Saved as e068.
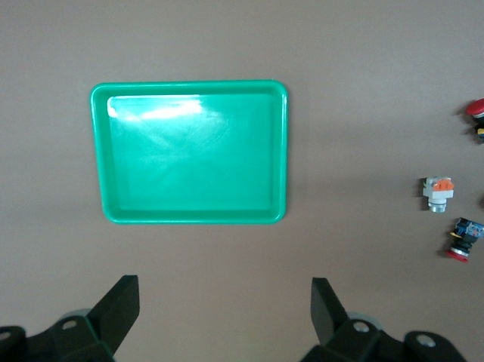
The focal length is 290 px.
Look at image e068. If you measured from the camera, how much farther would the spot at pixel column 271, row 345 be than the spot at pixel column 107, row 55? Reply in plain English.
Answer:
12.8 cm farther.
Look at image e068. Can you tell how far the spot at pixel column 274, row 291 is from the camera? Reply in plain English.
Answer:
Depth: 60.0 cm.
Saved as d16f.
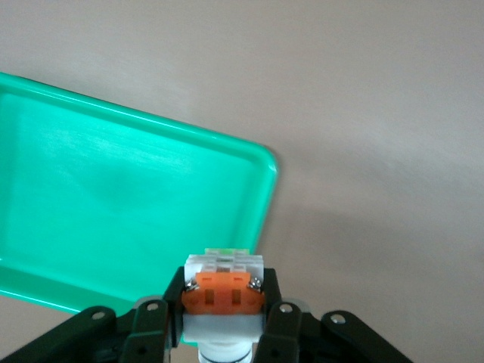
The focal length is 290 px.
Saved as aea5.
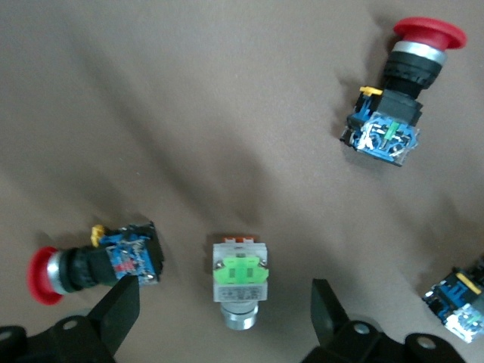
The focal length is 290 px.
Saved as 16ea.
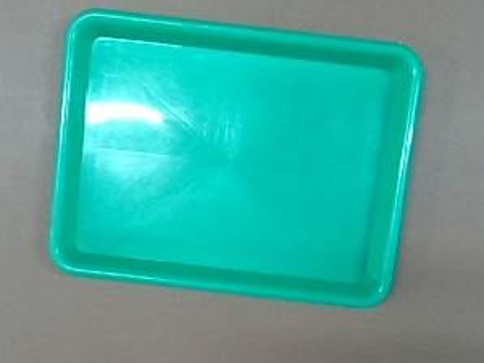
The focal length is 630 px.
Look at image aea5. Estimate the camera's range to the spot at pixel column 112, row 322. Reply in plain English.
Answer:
12.0 cm or so.
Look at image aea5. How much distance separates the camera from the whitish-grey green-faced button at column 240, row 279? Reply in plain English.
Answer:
Its depth is about 19.3 cm.
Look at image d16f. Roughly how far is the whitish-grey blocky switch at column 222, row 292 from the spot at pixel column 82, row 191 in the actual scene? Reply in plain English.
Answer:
I get 28.2 cm.
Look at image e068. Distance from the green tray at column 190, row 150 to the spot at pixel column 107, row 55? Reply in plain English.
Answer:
Around 21.3 cm.
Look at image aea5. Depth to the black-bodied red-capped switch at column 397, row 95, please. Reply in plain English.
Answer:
Depth: 16.2 cm.
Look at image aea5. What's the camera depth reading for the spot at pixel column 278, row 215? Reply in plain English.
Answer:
Estimated at 21.2 cm.
